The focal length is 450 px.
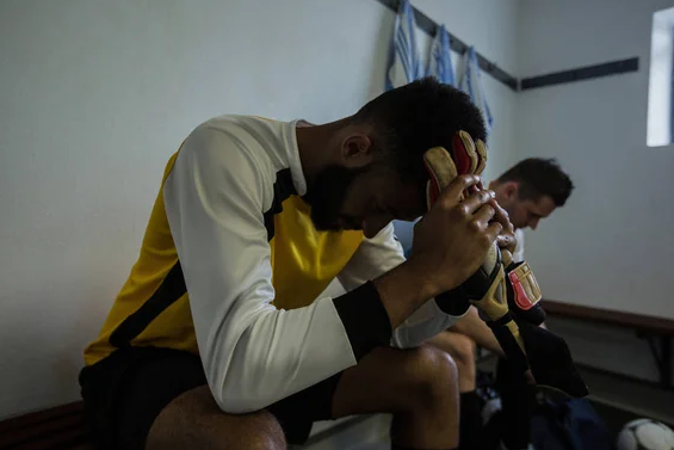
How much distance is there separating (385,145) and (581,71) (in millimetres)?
2189

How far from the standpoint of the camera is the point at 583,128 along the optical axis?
2.36 metres

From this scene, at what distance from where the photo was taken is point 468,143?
63cm

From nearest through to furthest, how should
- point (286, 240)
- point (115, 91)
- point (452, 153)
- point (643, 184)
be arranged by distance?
point (452, 153), point (286, 240), point (115, 91), point (643, 184)

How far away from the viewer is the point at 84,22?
0.92 meters

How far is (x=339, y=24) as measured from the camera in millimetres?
1529

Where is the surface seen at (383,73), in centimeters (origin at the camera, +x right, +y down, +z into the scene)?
(18, -58, 172)

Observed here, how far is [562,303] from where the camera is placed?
2339 mm

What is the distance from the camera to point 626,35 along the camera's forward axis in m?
2.24

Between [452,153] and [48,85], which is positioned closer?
[452,153]

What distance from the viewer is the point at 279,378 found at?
507 mm

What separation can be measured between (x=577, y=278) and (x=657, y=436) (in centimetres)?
107

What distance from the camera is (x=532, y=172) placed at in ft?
5.24

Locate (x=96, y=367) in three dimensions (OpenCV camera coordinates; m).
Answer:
(-0.40, 0.24, 0.73)

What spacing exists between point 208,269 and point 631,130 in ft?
7.78

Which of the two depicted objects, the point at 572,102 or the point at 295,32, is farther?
the point at 572,102

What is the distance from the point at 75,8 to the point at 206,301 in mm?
759

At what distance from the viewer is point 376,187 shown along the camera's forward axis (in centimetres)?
70

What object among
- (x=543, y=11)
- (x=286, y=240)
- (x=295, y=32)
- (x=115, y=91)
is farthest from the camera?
(x=543, y=11)

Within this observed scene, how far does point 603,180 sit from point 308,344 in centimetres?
228

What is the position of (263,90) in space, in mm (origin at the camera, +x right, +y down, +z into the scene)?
(-215, -390, 1290)

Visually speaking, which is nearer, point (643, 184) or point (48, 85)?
point (48, 85)

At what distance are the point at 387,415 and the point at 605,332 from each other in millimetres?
1372
